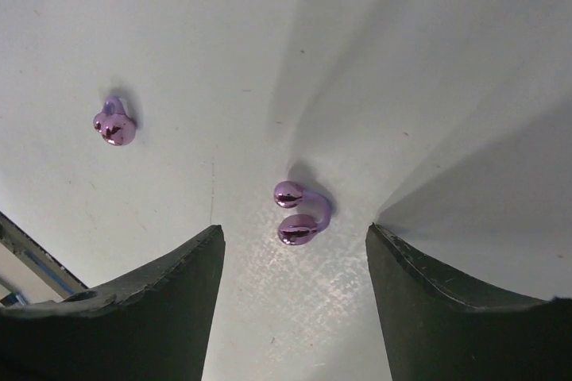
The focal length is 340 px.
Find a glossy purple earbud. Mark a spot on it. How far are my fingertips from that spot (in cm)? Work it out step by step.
Where the fingertips would meet: pixel (295, 231), depth ≈ 14.9 cm
Glossy purple earbud: pixel (112, 123), depth ≈ 18.9 cm
Ahead = object depth - fingertip depth = 18.9 - 14.9 = 4.0 cm
Right of the fingertips ≈ -10.2 cm
Down from the fingertips ≈ -5.5 cm
Distance = sqrt(ahead^2 + right^2 + down^2) = sqrt(4.0^2 + (-10.2)^2 + (-5.5)^2) = 12.3 cm
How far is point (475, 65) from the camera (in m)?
0.098
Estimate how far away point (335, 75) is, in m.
0.121
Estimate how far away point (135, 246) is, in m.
0.293
